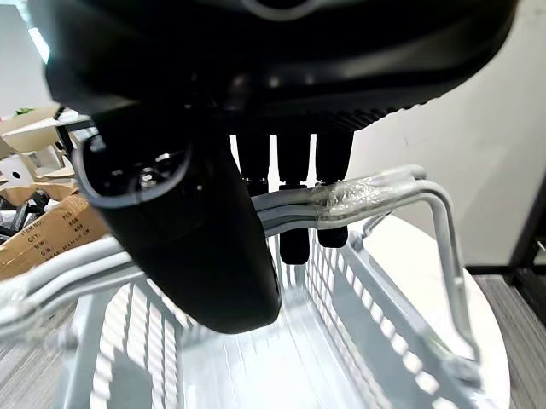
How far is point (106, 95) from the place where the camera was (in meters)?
0.054

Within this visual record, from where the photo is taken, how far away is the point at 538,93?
0.611 m

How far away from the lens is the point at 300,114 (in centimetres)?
6.9

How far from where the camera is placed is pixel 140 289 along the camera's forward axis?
29.3cm

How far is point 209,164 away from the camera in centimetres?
6.1

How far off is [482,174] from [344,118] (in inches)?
35.05

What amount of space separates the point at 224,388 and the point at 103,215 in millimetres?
345

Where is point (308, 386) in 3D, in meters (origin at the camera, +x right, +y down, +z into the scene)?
(0.044, 0.210, 0.308)

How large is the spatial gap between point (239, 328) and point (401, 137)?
76.8cm

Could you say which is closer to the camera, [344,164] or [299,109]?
[299,109]

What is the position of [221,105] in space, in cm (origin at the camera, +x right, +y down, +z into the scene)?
(-1.2, -2.6, 6.1)

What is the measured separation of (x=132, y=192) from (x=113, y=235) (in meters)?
0.014

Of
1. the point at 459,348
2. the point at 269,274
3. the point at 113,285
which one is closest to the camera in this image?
the point at 269,274

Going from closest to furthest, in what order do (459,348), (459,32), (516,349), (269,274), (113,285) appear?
(459,32) → (269,274) → (113,285) → (459,348) → (516,349)

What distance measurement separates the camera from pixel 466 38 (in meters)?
0.052

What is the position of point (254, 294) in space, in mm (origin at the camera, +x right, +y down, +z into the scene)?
(-5, 23, 72)

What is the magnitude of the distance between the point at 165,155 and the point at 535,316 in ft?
3.866

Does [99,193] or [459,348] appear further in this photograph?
[459,348]

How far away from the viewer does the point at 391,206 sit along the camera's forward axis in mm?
103

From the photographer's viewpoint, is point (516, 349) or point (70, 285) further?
point (516, 349)

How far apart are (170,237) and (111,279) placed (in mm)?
64

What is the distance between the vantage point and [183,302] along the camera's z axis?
0.076 meters

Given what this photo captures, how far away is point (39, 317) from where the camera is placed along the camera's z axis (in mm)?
97
